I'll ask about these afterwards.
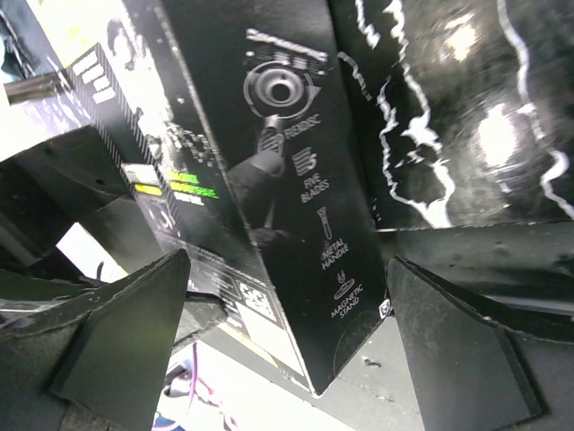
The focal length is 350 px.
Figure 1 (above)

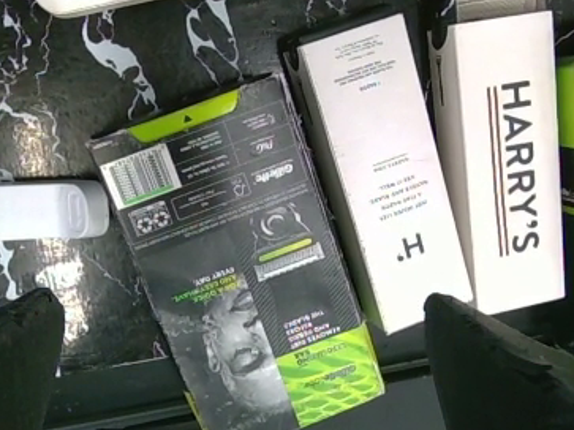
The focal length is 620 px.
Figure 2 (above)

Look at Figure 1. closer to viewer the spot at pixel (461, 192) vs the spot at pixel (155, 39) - the spot at pixel (155, 39)
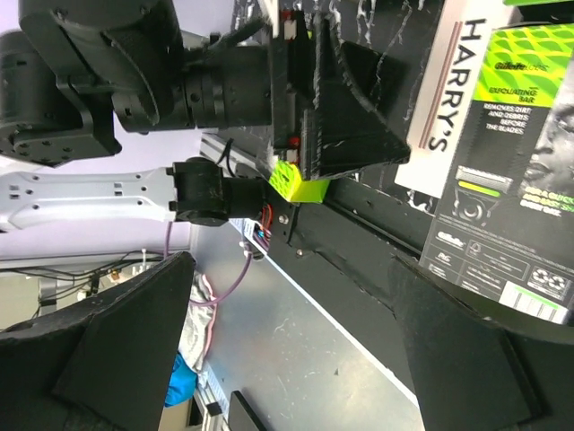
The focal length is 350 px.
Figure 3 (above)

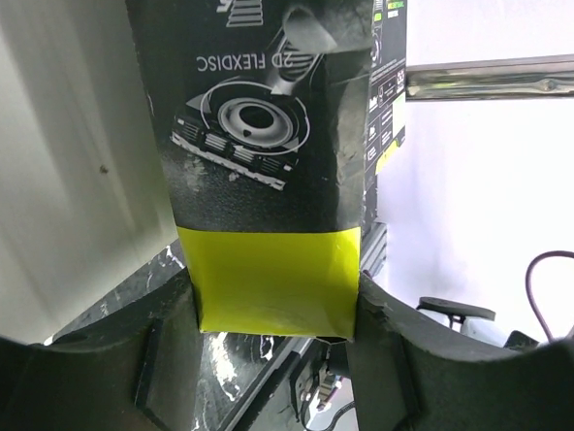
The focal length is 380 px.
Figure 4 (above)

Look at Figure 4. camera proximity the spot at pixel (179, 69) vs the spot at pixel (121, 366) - the spot at pixel (121, 366)
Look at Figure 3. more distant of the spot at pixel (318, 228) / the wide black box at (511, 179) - the spot at pixel (318, 228)
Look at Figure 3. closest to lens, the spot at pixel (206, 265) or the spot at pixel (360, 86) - the spot at pixel (360, 86)
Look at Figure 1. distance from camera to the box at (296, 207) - 10.6 centimeters
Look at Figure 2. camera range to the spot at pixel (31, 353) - 12.3 centimeters
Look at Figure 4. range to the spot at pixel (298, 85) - 8.7 centimeters
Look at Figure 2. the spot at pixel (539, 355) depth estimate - 10.6 centimeters
